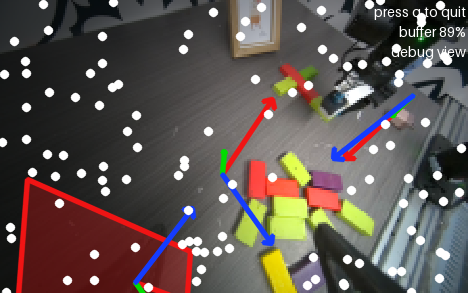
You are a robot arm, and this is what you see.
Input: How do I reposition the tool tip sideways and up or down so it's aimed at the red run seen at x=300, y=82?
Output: Lining up the fingers on the red run seen at x=300, y=82 means moving them 157 mm right and 24 mm up.
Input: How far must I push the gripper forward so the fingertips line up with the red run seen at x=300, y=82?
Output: Only counting the approach direction, the red run seen at x=300, y=82 is forward of the fingertip plane by 370 mm.
